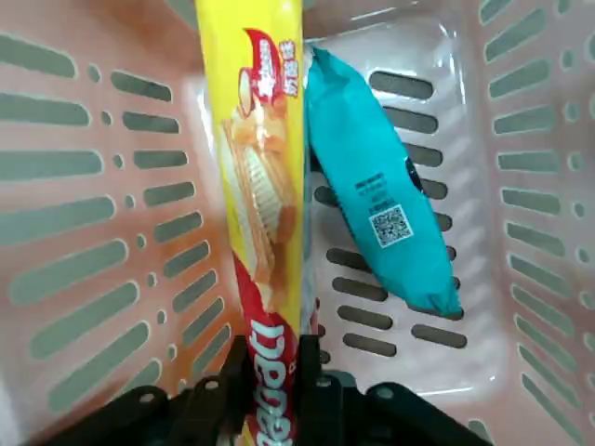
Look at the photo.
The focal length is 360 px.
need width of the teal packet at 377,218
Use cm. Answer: Looks like 3.5 cm.
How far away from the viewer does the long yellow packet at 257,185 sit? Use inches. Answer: Looks like 3.9 in.
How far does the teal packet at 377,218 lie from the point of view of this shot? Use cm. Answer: The camera is 15.8 cm from the teal packet at 377,218.
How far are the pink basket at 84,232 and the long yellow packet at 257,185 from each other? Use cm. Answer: That's roughly 6.4 cm.
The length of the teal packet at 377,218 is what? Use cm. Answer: That's around 12.2 cm.
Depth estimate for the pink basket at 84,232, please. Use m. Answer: It's roughly 0.119 m from the lens.
